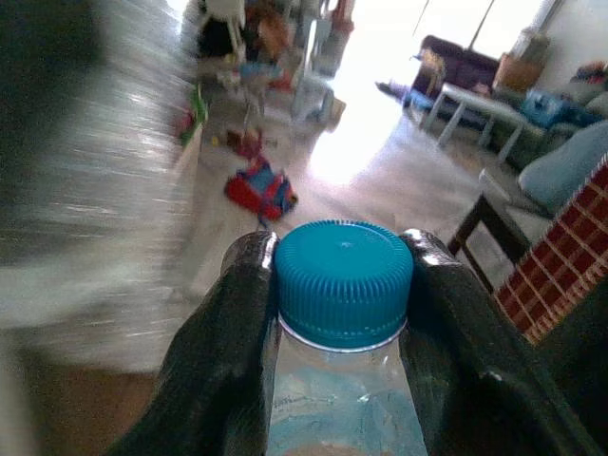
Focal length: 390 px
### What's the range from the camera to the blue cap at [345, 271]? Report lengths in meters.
0.075

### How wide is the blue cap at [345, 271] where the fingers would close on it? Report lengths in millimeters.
26

